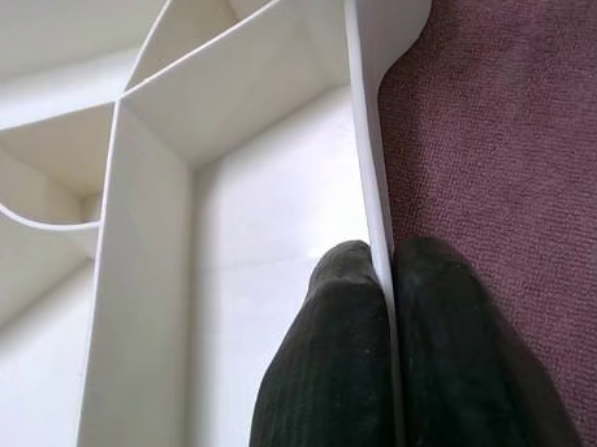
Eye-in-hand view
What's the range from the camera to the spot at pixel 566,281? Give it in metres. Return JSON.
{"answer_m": 0.107}

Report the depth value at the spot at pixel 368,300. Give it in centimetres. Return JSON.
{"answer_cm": 7.1}

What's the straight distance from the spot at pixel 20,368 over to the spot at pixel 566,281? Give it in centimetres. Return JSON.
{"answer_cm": 14.8}

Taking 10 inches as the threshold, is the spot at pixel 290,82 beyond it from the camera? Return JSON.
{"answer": false}

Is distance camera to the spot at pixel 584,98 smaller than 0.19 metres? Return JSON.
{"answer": true}

